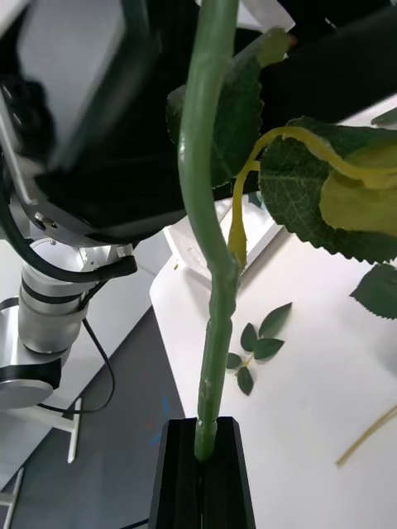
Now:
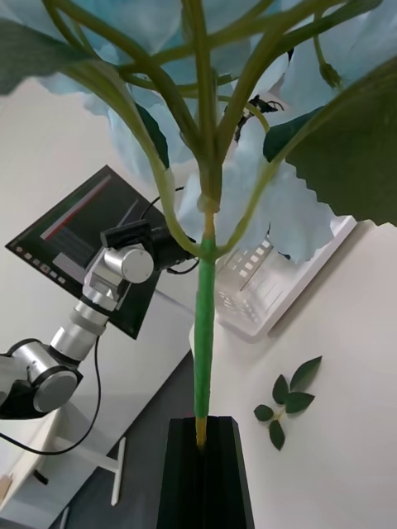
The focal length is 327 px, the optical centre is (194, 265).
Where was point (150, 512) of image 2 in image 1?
[107, 466]
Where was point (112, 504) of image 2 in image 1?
[69, 462]
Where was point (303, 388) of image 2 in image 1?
[273, 334]
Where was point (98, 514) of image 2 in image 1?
[54, 472]
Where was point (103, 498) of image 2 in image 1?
[59, 456]
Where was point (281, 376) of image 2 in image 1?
[249, 324]
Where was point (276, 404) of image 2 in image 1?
[244, 352]
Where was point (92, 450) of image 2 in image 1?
[46, 413]
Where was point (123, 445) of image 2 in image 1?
[79, 405]
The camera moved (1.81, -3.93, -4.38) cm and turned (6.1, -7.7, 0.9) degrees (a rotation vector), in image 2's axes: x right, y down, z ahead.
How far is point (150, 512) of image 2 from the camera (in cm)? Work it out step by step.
In image 1: (107, 466)
Lens distortion: too large to triangulate
Estimated depth ≈ 207.9 cm
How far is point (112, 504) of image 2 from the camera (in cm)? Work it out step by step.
In image 1: (69, 462)
Lens distortion: too large to triangulate
Estimated depth ≈ 254.3 cm
